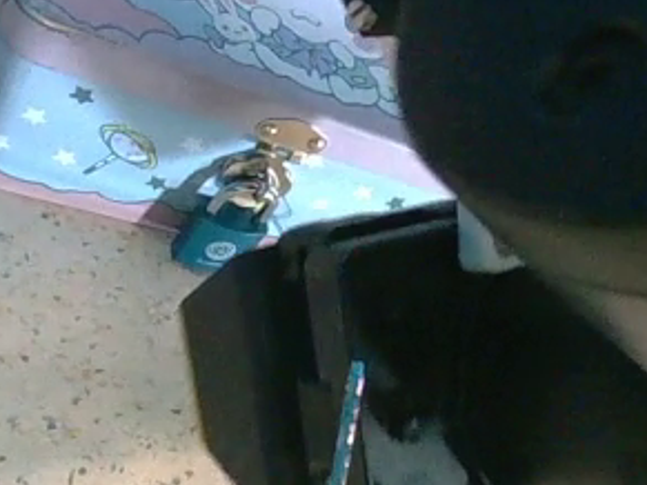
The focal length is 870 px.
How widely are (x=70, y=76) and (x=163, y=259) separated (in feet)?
0.25

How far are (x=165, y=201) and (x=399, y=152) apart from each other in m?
0.08

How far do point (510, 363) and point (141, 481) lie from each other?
5.57 inches

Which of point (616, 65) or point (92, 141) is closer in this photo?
point (616, 65)

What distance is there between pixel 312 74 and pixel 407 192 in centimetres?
5.3

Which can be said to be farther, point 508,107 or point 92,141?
point 92,141

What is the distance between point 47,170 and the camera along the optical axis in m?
0.27

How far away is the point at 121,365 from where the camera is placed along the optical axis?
0.26 meters

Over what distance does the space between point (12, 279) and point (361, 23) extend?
0.15m

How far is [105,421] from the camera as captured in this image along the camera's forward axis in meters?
0.25

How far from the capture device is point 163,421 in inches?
10.19

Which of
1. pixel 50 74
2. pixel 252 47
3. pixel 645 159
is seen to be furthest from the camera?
pixel 252 47

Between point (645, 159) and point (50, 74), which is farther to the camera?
point (50, 74)

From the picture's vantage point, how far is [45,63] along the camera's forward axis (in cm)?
22.7

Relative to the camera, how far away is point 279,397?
0.16 m

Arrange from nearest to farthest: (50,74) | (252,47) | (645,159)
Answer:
(645,159) < (50,74) < (252,47)

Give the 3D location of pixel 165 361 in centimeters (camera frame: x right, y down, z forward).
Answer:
(-5.0, 3.8, 27.1)

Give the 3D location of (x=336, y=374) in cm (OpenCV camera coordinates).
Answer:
(0.2, 2.1, 13.9)

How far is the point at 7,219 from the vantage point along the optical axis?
26.8cm

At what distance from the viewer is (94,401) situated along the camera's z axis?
0.822ft

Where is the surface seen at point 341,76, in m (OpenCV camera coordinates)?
(0.005, -0.050, 0.270)

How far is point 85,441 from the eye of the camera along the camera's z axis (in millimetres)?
242
